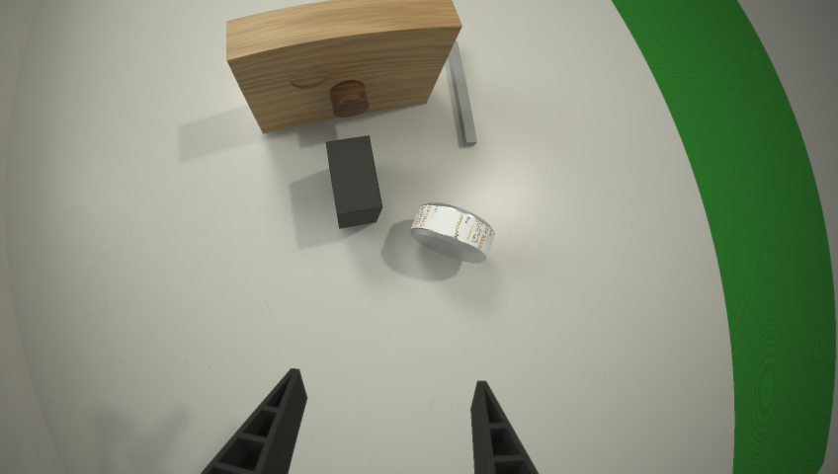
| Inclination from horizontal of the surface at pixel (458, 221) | 11 degrees |
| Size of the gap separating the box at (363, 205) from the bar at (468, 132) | 12.4 centimetres |
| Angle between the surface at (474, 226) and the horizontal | 13 degrees |
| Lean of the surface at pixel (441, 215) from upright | 55 degrees |
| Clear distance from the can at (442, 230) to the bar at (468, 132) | 10.2 centimetres |
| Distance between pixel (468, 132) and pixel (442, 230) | 15.9 centimetres |
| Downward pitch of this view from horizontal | 77 degrees |
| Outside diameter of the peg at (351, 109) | 3.8 centimetres |
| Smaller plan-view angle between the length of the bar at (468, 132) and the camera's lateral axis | 83 degrees |
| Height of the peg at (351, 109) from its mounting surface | 2.4 centimetres |
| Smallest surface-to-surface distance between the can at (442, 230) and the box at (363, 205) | 3.5 centimetres |
